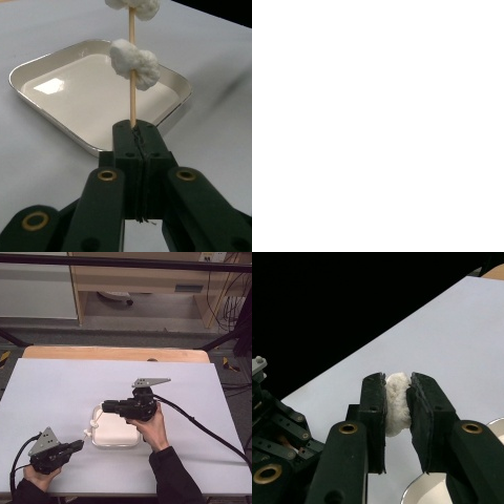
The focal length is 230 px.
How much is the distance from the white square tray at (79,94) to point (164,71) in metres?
0.104 m
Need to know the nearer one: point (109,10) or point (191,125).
point (191,125)
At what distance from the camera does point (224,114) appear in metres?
0.255 m
